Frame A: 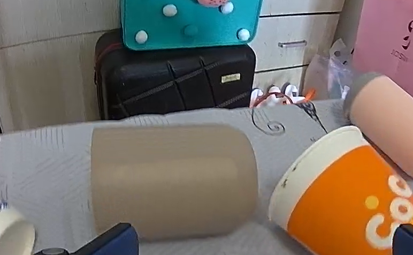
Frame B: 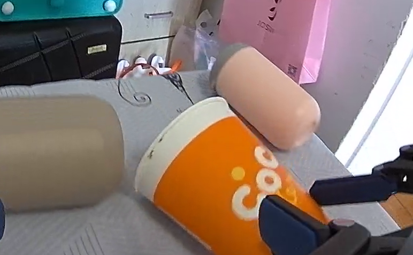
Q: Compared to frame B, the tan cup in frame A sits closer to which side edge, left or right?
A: right
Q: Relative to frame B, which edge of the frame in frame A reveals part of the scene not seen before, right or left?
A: left
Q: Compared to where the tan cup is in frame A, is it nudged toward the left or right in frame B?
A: left
